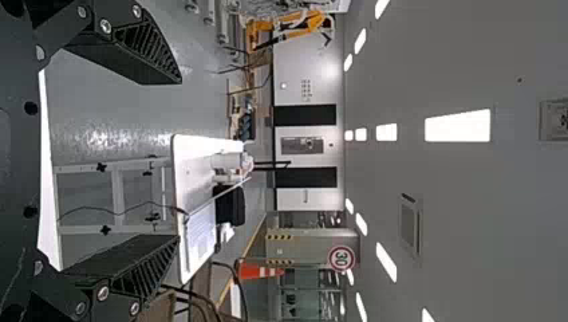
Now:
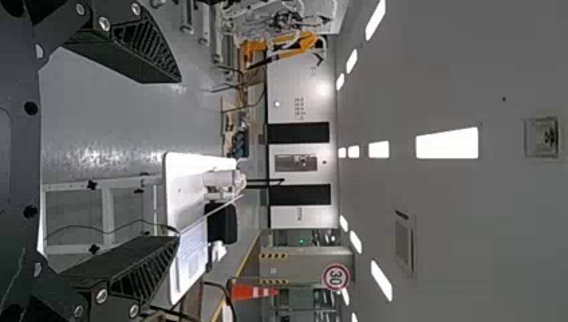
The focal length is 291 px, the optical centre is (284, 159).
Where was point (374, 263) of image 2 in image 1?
[379, 245]
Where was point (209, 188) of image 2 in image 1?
[217, 171]
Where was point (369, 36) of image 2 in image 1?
[378, 15]
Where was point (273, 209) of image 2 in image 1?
[280, 192]
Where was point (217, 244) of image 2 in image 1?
[225, 226]
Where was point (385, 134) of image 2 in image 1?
[392, 117]
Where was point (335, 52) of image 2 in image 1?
[343, 32]
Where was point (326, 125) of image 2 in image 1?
[333, 107]
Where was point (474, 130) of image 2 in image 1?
[487, 113]
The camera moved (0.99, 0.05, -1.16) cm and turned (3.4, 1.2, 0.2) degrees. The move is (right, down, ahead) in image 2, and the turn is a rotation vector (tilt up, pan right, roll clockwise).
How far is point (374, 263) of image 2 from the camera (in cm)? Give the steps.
Match in image 1: (379, 245)
Lens distortion: small
Without the rotation = (379, 245) rotated by (-3.4, -1.2, -0.2) degrees = (374, 263)
Shift in x = 374 - 374 = 0 px, too small to triangulate
Depth ~ 550.5 cm
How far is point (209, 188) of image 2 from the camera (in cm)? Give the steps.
Match in image 1: (217, 171)
Lens distortion: small
Without the rotation = (217, 171) rotated by (-3.4, -1.2, -0.2) degrees = (210, 189)
Shift in x = 210 - 209 = 1 px, too small to triangulate
Depth ~ 159.4 cm
